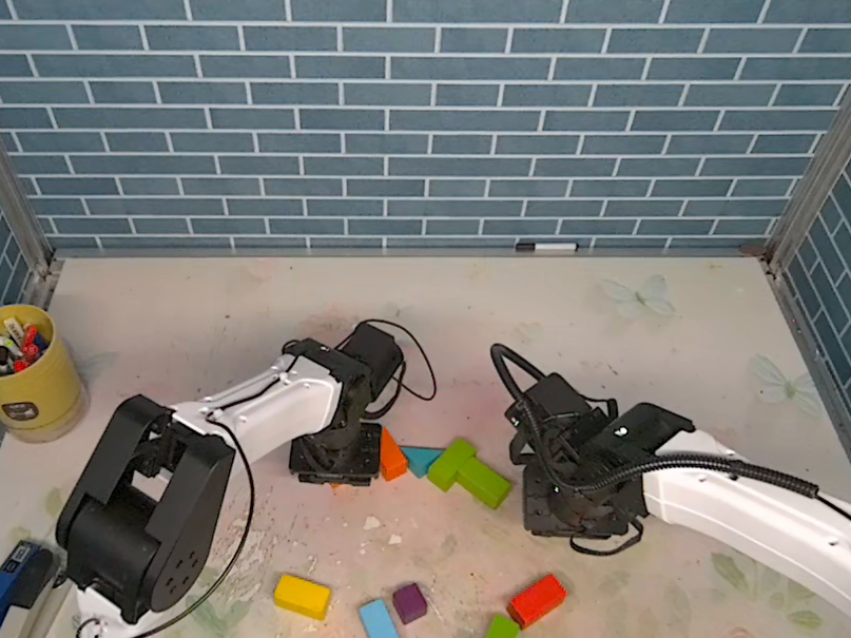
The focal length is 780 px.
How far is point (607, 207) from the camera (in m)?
1.21
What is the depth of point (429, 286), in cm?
121.1
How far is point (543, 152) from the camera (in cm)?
112.7
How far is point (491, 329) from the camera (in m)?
1.15
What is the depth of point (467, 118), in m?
1.07
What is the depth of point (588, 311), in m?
1.17
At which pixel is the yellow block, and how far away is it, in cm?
(309, 599), 87.1 cm
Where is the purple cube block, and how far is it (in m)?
(410, 604), 0.865 m
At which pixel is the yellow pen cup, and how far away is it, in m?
(14, 355), 0.982 m
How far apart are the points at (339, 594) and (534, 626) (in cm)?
22.1
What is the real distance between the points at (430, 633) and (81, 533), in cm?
46.2
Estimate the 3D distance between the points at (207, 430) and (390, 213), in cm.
72.5
